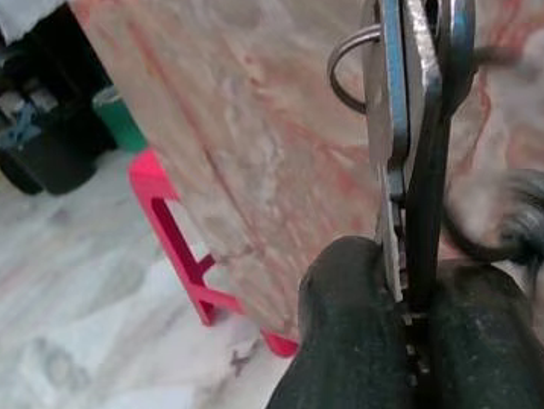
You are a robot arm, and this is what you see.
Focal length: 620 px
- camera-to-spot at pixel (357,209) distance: 64.2 centimetres
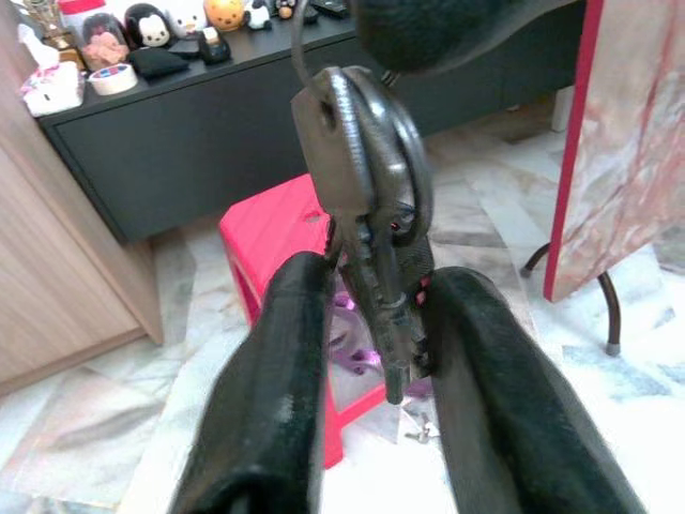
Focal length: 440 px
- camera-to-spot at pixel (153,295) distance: 121.4 centimetres
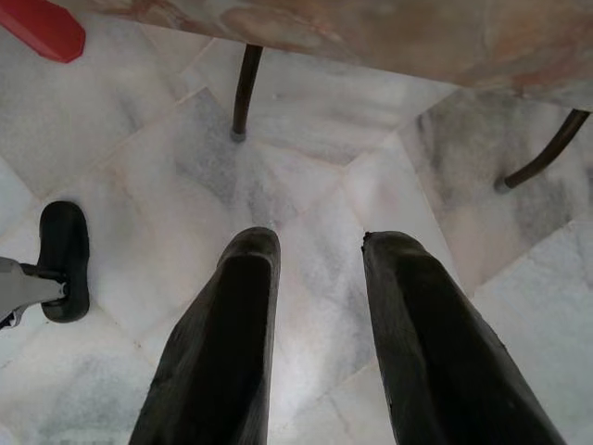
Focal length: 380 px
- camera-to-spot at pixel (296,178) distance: 64.2 centimetres
